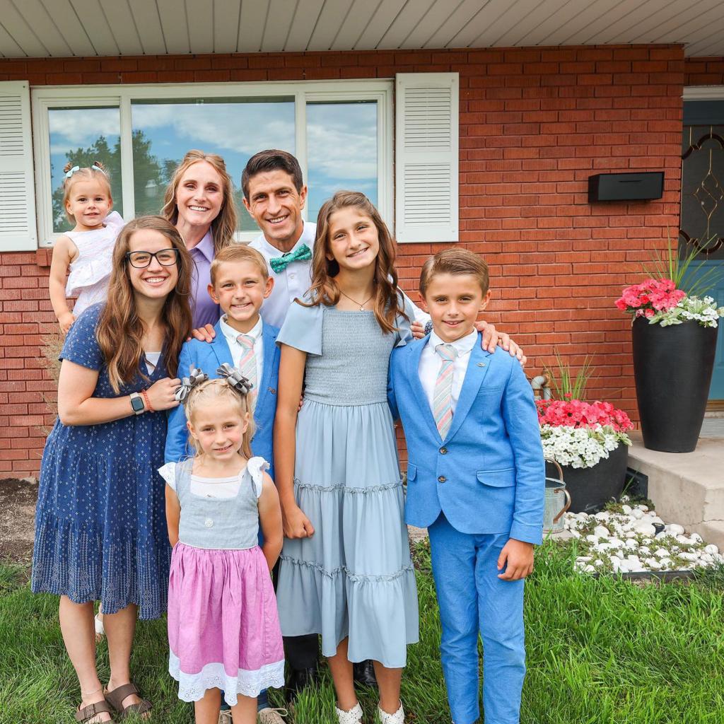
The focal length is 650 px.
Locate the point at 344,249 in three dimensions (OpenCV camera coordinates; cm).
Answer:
(-6, -36, 210)

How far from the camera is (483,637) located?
2.04 m

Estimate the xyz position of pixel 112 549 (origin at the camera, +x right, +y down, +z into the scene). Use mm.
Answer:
(-848, 637, 2211)

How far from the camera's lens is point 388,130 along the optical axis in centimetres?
534

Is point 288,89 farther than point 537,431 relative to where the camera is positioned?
Yes

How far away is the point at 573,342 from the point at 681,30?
253cm

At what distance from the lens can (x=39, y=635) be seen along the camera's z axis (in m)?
2.86

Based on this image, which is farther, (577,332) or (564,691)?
(577,332)

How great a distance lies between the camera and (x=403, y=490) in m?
2.29

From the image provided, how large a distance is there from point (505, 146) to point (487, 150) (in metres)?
0.15

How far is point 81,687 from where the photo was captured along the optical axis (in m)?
2.36

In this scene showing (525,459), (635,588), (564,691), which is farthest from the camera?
(635,588)

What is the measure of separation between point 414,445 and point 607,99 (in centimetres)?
444

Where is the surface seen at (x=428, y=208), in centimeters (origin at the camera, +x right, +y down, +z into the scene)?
(54, -124, 529)

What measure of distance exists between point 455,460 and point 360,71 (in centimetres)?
413

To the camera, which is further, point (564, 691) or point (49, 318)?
point (49, 318)

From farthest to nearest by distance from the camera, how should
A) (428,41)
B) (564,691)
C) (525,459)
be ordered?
(428,41) > (564,691) > (525,459)

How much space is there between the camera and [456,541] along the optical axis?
6.75 feet

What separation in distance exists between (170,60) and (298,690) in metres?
4.66

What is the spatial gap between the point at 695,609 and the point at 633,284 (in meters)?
3.26

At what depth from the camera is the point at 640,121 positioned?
5.39 meters

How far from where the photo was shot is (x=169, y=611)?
6.61 ft

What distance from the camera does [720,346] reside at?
6199 millimetres
